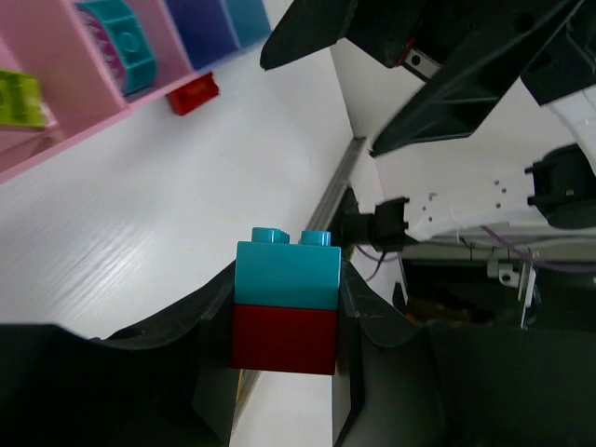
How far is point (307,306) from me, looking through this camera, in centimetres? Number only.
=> 10.9
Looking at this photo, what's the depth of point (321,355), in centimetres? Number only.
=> 10.8
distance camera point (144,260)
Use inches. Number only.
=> 12.6
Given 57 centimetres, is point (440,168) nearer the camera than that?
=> no
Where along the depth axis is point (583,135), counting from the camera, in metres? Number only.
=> 0.342
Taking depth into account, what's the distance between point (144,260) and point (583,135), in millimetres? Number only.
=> 421
